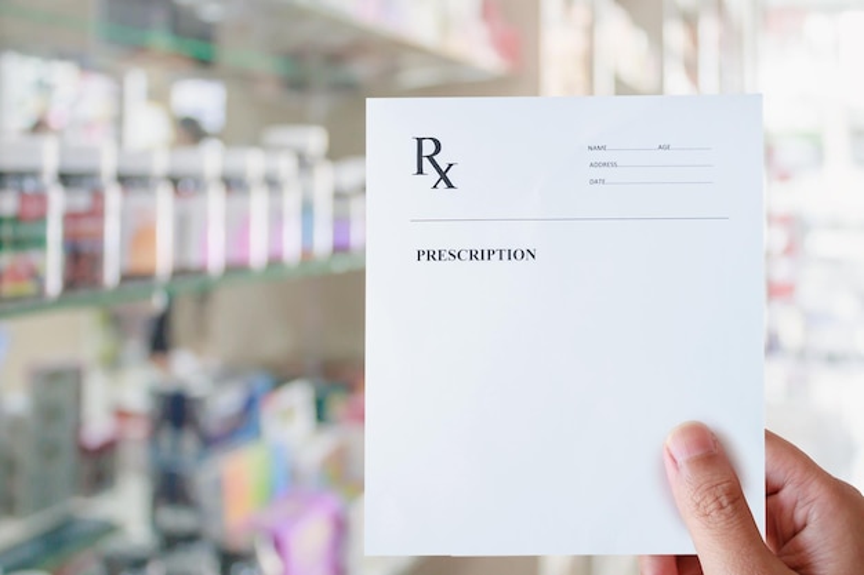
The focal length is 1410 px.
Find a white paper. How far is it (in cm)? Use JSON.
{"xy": [556, 320], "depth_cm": 41.7}
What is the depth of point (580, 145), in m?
0.414
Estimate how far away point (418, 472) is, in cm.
42.0
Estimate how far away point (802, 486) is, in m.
0.468
